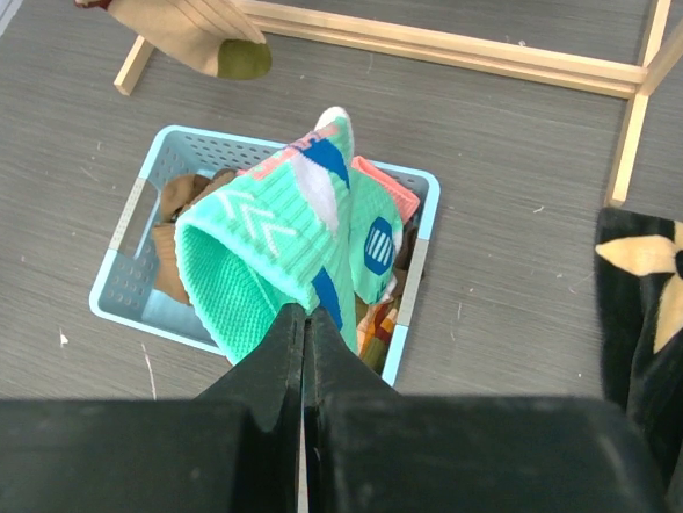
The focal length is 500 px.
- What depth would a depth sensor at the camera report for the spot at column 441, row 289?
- 517 millimeters
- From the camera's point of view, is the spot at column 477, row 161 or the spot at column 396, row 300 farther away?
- the spot at column 477, row 161
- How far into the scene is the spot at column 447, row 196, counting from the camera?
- 547 millimeters
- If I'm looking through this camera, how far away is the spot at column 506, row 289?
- 511 millimeters
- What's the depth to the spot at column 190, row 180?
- 543 millimeters
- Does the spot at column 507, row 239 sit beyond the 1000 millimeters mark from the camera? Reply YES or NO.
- NO
